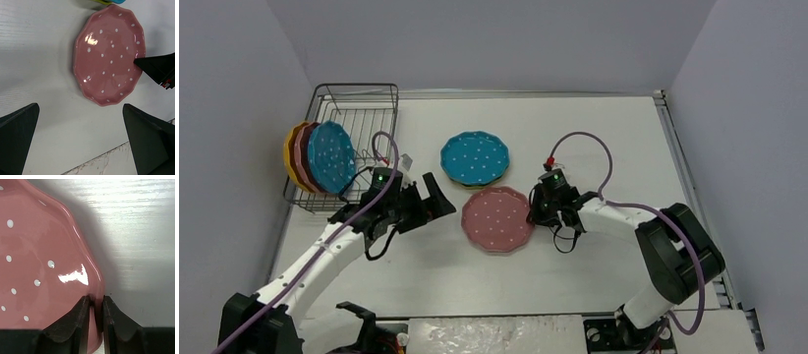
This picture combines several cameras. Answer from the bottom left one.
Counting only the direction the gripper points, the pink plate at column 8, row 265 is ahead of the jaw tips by 3.3 cm.
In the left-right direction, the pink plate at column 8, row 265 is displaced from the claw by 8.0 cm to the left.
